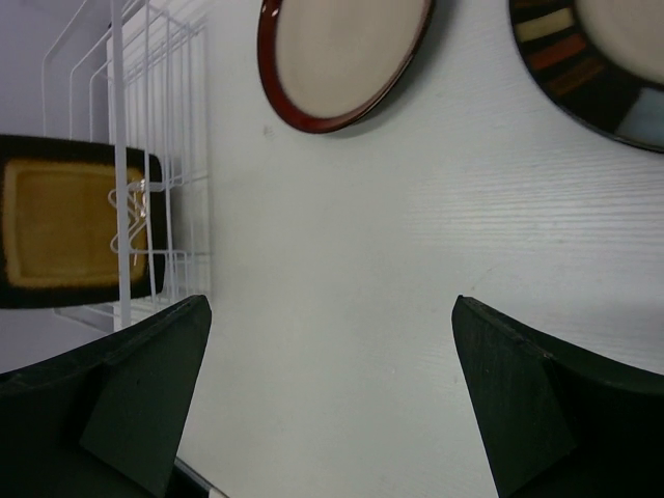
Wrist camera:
Measured sideways from the fingers, the position of the striped plate at <591, 52> is 13.9 cm right.
The red-rimmed plate at <347, 52> is at a depth of 34.6 cm.
The horizontal offset in the image from the tool tip to the rack at <120, 156> is 22.3 cm left.
The approach-axis offset between the TCP and the striped plate at <591, 52> is 13.8 cm.
Compared with the jaws, the red-rimmed plate at <347, 52> is off to the right.
The fingertips would draw even with the rack at <120, 156> after a forward move of 27.3 cm.
